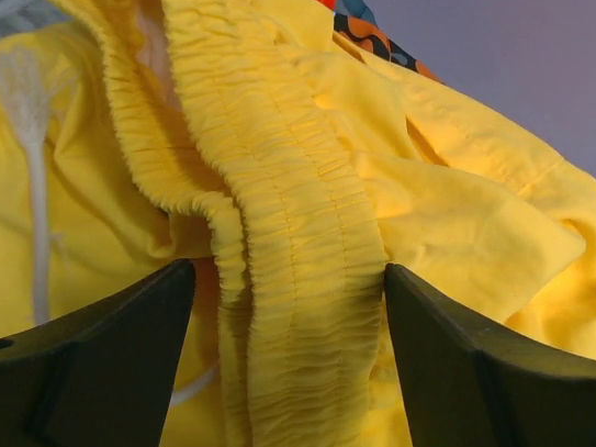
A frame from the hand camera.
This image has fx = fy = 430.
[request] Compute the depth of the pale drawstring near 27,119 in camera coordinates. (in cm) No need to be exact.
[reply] 16 centimetres
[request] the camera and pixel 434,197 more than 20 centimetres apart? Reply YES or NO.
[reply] NO
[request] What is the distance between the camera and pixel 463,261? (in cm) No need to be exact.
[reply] 15 centimetres
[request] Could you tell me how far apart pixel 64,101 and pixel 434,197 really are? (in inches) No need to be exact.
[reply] 6 inches
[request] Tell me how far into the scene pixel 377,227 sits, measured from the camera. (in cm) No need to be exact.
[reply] 14 centimetres
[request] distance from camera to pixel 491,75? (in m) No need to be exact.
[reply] 0.41 metres
